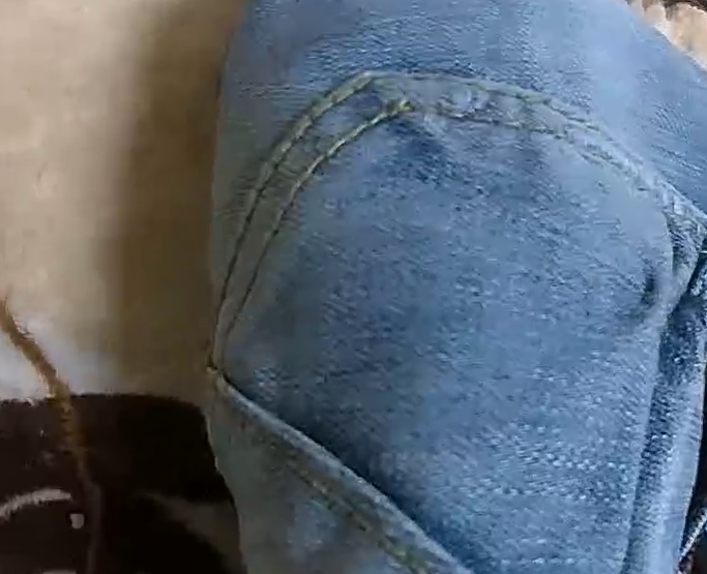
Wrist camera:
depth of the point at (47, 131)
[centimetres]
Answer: about 12.0 centimetres
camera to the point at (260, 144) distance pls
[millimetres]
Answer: about 89 millimetres
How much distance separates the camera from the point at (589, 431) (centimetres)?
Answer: about 6.7 centimetres
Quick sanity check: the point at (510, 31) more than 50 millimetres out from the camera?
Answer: yes
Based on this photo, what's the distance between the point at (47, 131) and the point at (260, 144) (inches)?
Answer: about 2.4 inches
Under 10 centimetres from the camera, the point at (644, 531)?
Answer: yes
